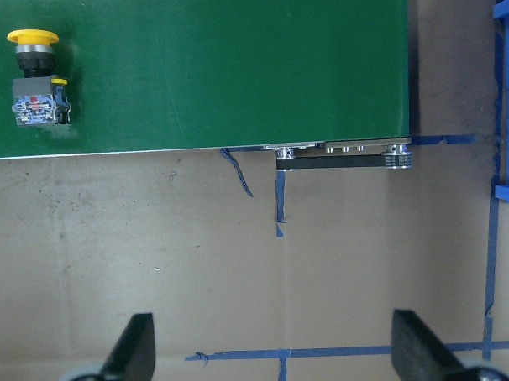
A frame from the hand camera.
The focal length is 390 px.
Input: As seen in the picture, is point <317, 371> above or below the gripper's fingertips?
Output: In the picture, point <317, 371> is below the gripper's fingertips.
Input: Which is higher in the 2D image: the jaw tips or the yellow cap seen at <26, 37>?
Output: In the 2D image, the yellow cap seen at <26, 37> appears higher than the jaw tips.
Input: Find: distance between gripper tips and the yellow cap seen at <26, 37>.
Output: About 31.6 cm straight-line.
